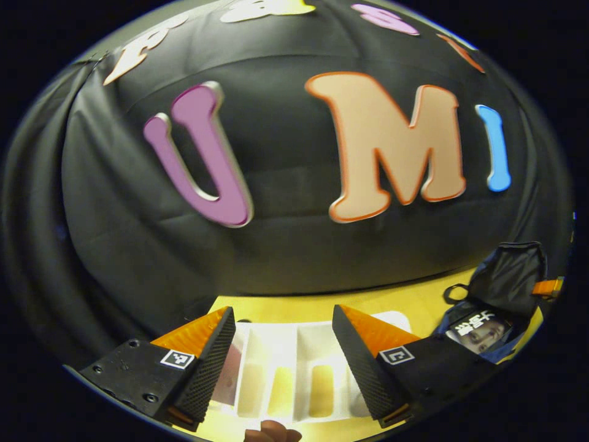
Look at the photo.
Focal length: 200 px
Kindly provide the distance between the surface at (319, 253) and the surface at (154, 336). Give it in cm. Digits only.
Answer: 69.5
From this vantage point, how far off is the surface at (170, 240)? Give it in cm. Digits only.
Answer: 43.0
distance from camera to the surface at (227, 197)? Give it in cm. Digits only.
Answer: 33.3
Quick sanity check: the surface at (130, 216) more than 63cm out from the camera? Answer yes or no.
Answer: no
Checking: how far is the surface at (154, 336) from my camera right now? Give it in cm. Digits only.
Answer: 46.3
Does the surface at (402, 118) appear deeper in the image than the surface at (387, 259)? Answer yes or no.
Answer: no
